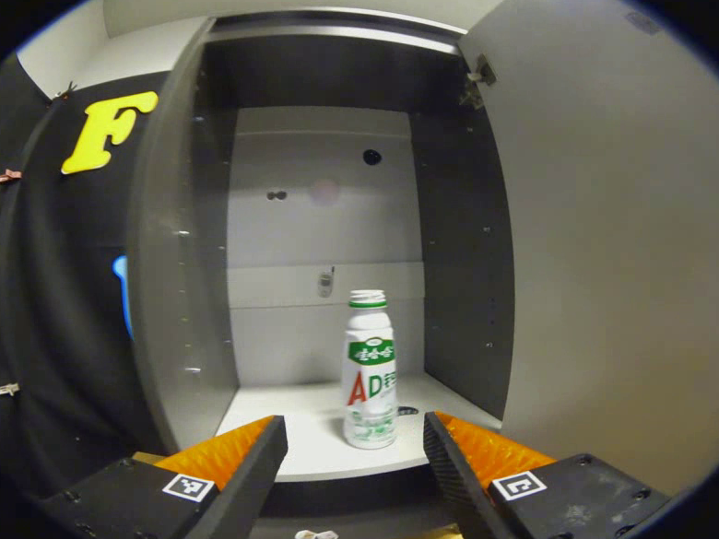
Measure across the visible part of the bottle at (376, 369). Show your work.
Real span ≈ 5.8 cm
Endpoints: (341, 370), (397, 369)
Span in pixels = sqrt((397 - 341)^2 + (370 - 369)^2) = 56 px
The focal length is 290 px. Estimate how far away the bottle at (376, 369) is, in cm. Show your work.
Distance from the camera = focal length * real span / span in pixels = 290 * 5.8 / 56 = 30.0 cm
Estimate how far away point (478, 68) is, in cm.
25.8
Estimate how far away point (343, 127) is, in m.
0.529
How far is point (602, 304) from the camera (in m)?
0.165
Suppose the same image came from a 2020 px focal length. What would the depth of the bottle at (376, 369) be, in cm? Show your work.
Distance from the camera = focal length * real span / span in pixels = 2020 * 5.8 / 56 = 209.2 cm
